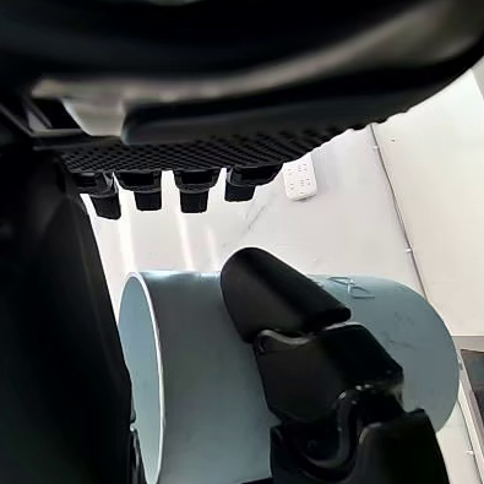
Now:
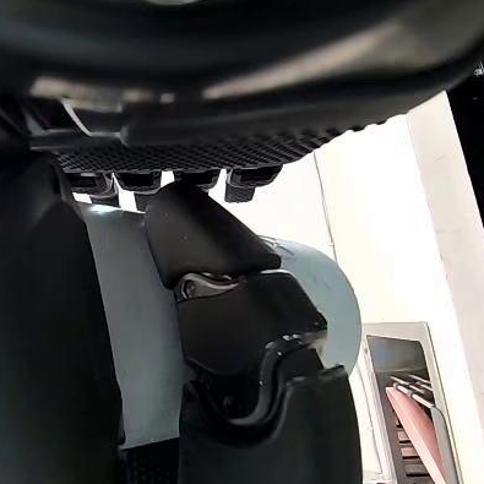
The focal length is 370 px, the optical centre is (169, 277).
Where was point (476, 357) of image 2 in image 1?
out of view
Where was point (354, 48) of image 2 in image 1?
on the gripper
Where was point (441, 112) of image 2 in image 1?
out of view
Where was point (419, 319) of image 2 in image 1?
out of view
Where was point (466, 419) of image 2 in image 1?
out of view
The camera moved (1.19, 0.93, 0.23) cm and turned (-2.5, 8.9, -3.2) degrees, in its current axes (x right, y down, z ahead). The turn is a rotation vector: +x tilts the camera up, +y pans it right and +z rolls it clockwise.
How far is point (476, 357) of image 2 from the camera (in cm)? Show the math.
Same point in image 1: out of view, so can't triangulate
Depth ≈ 32.8 cm
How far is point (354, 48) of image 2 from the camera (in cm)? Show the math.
Same point in image 1: it moves with the camera, so can't triangulate
Depth ≈ 4.6 cm
